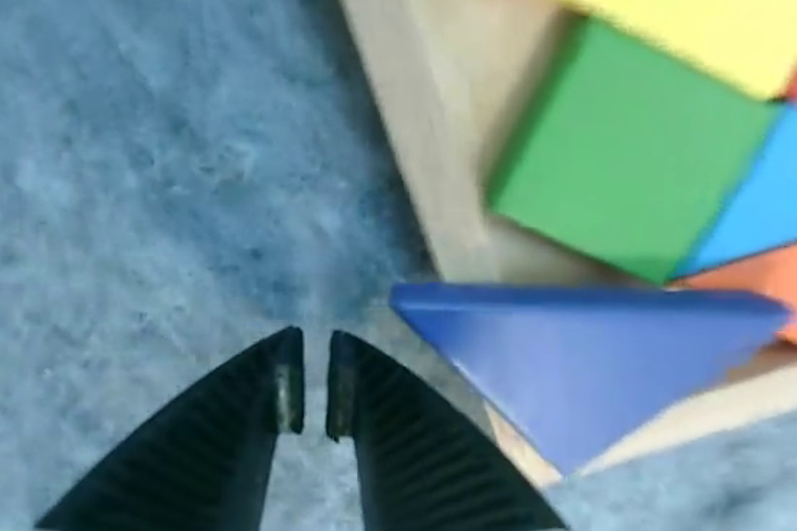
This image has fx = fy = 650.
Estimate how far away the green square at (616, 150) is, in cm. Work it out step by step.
True span ≈ 3.6 cm
Opposite edges: (530, 108), (722, 202)
Apparent span = √((722 - 530)² + (202 - 108)²) = 214 px
Distance = focal length · true span / apparent span = 650 · 3.6 / 214 = 10.9 cm
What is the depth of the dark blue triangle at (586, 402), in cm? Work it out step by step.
True span ≈ 3.2 cm
Opposite edges: (585, 464), (589, 290)
Apparent span = √((589 - 585)² + (464 - 290)²) = 174 px
Distance = focal length · true span / apparent span = 650 · 3.2 / 174 = 12.0 cm
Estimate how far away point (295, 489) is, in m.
0.138
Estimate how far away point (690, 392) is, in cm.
11.3
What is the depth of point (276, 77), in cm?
11.3
